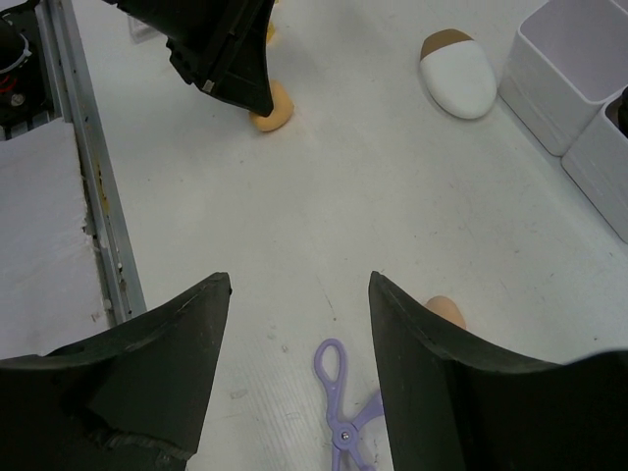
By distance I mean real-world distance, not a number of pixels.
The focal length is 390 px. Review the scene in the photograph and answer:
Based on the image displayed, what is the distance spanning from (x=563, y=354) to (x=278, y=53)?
1.316 ft

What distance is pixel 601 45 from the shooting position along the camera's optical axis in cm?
29.0

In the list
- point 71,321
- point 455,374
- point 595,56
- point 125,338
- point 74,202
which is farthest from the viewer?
point 74,202

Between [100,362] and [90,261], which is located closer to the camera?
[100,362]

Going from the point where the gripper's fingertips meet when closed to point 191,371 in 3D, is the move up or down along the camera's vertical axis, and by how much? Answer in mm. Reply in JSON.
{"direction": "down", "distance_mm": 21}

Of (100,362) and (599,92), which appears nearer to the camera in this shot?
(100,362)

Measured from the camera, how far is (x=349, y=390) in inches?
11.74

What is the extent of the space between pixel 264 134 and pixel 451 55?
196 millimetres

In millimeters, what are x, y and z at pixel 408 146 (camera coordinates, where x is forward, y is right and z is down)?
(362, 89, -89)

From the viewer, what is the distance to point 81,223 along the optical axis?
0.398m

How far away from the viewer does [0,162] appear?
45.1 cm

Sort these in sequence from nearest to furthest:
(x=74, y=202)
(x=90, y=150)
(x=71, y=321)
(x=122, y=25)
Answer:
(x=71, y=321)
(x=74, y=202)
(x=90, y=150)
(x=122, y=25)

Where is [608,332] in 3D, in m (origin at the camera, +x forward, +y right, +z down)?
(0.280, 0.217, 0.067)

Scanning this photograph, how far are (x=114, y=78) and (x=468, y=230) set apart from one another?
444 mm

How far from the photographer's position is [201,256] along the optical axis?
0.361 meters

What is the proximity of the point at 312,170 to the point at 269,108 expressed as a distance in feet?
0.238

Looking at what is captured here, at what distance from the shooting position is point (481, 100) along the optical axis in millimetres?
346

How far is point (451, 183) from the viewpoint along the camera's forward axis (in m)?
0.342

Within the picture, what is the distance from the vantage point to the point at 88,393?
2.38 inches

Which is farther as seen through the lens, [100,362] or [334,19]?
[334,19]

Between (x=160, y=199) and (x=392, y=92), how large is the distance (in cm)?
25.9

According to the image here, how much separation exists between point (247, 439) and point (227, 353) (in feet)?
0.225

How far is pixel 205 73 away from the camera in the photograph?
0.292m

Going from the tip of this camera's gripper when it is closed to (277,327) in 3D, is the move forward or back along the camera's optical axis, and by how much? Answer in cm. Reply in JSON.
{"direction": "forward", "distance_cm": 17.6}

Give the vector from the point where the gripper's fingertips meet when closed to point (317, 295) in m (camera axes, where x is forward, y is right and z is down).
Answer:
(0.179, 0.009, 0.030)

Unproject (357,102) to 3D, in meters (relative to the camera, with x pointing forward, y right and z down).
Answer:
(0.390, 0.044, -0.141)

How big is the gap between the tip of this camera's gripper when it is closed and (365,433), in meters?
0.191
